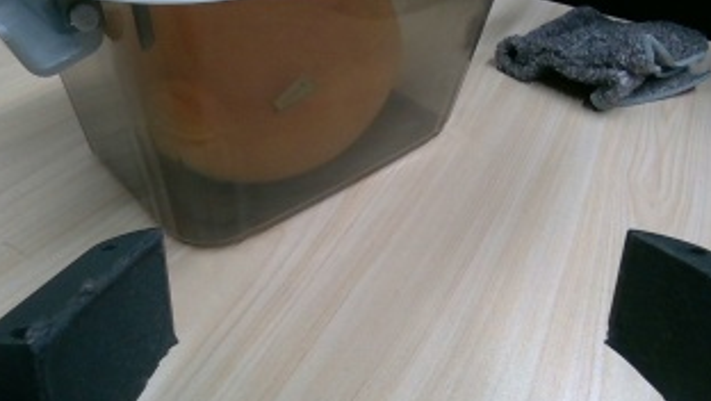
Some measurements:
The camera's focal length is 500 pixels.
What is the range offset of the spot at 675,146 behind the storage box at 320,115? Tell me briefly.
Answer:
By about 12.2 centimetres.
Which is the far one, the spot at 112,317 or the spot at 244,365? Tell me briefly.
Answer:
It's the spot at 244,365.
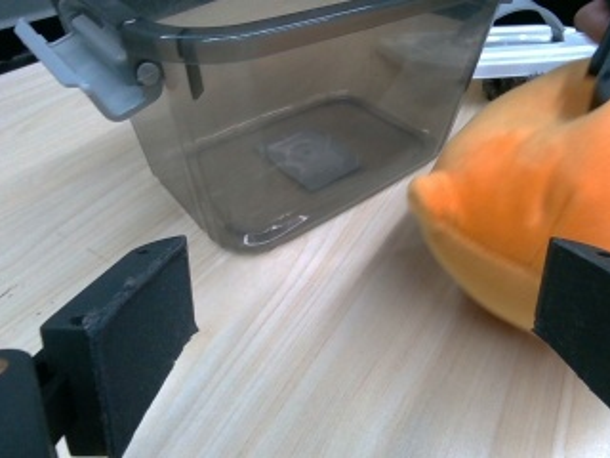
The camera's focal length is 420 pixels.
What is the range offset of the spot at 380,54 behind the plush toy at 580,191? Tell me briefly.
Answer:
By about 6.7 centimetres.
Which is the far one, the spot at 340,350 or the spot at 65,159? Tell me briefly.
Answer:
It's the spot at 65,159.
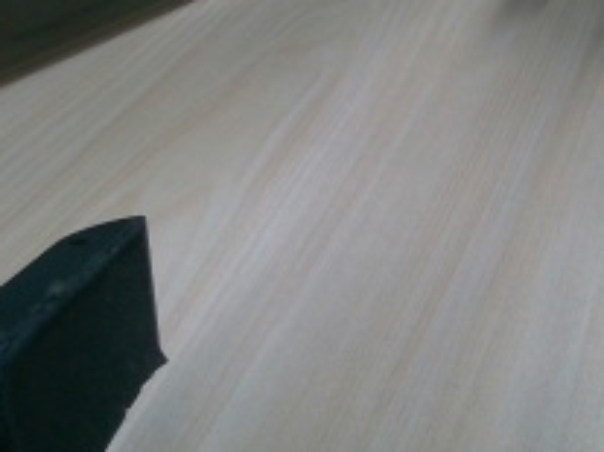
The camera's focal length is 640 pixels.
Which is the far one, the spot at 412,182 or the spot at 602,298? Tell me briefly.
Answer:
It's the spot at 412,182.
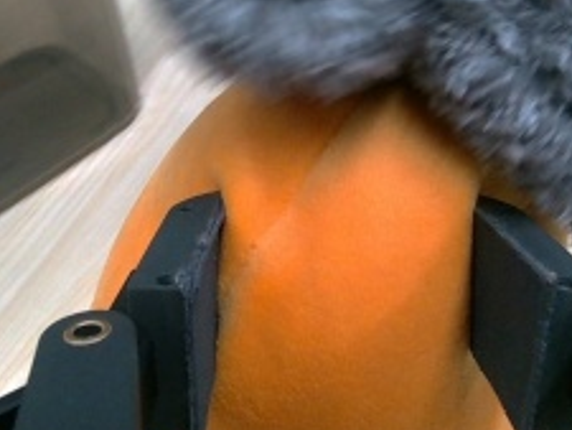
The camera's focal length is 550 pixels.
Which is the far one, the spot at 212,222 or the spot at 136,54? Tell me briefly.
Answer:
It's the spot at 136,54.
